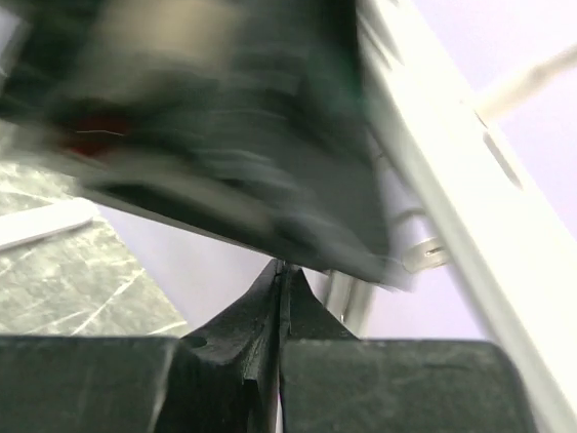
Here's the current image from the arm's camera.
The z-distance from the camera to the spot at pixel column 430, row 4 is 395 millimeters.
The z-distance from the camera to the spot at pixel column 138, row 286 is 534 millimeters.
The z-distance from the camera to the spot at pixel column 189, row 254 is 530 millimeters.
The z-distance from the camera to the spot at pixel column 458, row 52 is 396 millimeters.
